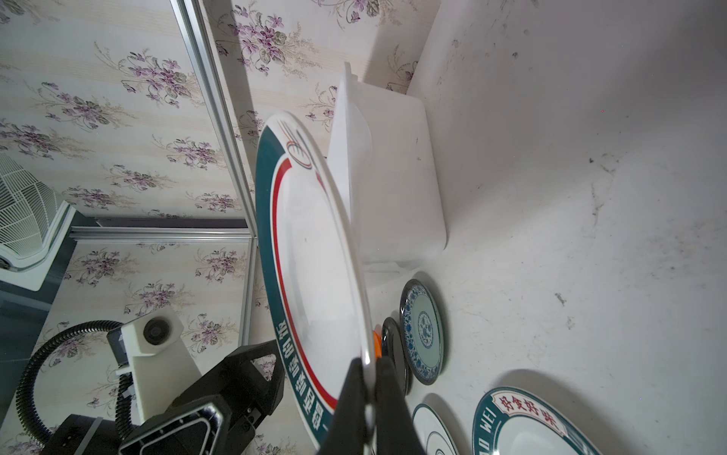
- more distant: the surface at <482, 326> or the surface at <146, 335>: The surface at <482, 326>
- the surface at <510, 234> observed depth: 26.0 centimetres
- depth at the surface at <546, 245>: 22.1 centimetres
